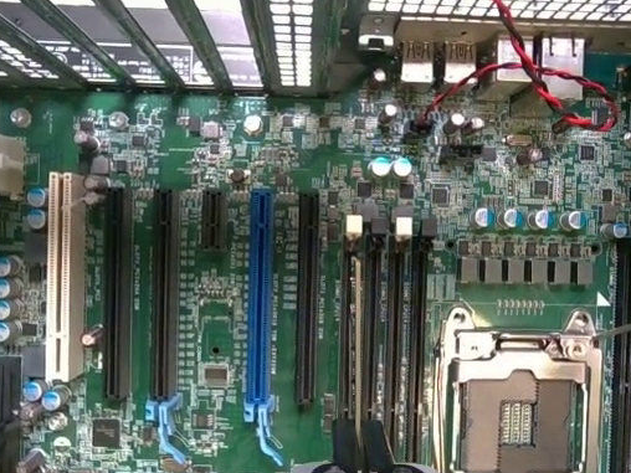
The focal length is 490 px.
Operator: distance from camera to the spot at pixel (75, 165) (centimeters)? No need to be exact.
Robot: Depth: 21 centimeters.
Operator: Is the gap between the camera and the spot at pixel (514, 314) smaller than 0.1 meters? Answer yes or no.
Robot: no
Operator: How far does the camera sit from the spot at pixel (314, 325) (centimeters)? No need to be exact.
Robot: Somewhere near 21 centimeters.
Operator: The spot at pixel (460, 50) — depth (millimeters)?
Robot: I'd estimate 203 millimeters.
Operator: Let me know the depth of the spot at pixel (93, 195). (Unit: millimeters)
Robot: Estimated at 205 millimeters.
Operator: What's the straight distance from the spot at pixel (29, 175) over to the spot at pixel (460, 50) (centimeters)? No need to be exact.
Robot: Around 19 centimeters, point to point.
